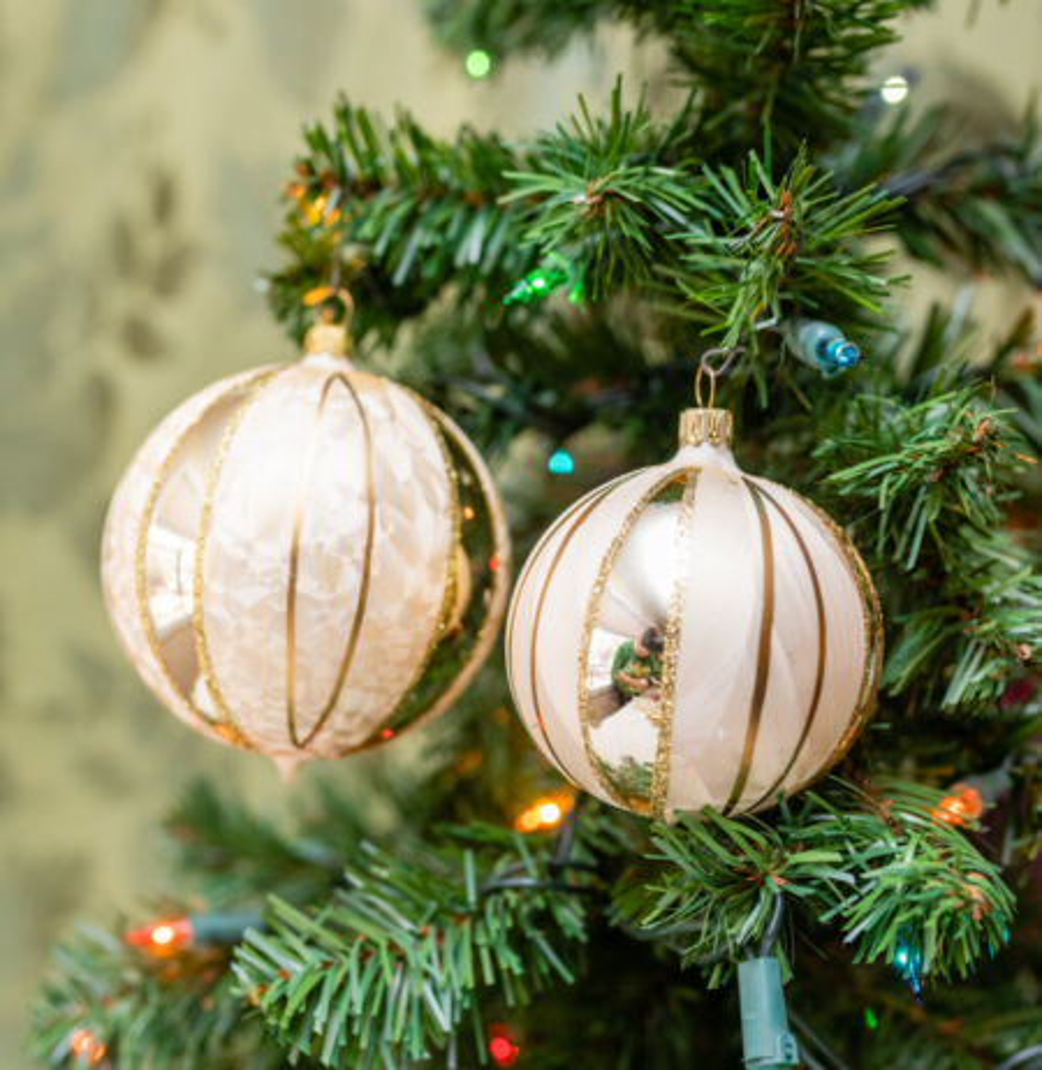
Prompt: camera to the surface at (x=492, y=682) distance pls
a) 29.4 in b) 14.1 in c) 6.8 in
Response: b

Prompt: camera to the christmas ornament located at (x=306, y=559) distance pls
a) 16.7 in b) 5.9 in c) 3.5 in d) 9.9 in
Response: d

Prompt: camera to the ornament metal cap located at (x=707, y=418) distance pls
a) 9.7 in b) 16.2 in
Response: a

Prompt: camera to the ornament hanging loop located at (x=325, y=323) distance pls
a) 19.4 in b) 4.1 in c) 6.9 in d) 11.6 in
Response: d

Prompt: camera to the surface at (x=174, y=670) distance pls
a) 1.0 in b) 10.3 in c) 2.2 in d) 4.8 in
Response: b

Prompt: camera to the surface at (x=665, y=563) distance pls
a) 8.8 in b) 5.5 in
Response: a

